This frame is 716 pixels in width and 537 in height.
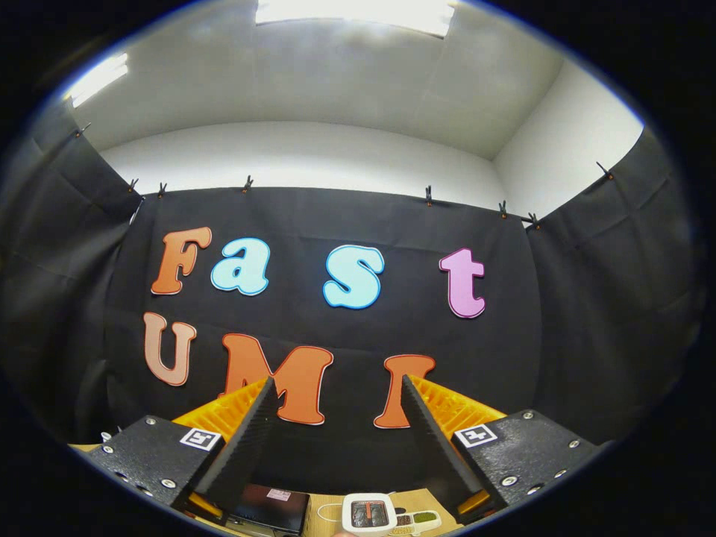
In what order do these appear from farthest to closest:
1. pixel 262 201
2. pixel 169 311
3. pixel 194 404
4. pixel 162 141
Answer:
pixel 162 141 → pixel 262 201 → pixel 169 311 → pixel 194 404

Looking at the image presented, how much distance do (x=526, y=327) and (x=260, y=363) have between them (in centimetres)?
88.5

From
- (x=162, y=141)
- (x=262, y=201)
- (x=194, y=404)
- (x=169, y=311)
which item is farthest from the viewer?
(x=162, y=141)

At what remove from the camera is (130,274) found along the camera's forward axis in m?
0.720

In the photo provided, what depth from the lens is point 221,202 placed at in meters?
0.864

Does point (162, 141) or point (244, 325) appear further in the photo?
point (162, 141)

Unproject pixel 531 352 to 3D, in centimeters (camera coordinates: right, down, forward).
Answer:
(62.3, 32.5, 65.3)

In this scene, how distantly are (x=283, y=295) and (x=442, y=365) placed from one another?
0.537 metres

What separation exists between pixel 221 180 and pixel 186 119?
4.124 feet

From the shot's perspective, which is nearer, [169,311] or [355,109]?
[169,311]

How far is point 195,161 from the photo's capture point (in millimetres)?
1457

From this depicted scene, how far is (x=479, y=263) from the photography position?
77.8cm

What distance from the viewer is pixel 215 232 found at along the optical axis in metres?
0.805

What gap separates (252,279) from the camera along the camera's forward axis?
2.381 ft

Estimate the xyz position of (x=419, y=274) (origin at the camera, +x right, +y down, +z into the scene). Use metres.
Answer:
(0.193, 0.019, 0.750)

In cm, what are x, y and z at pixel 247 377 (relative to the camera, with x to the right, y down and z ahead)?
(-31.8, 36.6, 59.9)

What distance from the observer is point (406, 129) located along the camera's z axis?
1839 millimetres

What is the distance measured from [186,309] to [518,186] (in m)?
2.429

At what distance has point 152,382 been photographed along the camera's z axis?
565mm

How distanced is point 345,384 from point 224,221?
784 mm

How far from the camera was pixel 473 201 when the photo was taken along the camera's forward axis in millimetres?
1694

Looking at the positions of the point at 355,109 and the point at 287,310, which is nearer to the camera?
the point at 287,310

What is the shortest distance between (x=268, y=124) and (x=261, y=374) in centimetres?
220.4
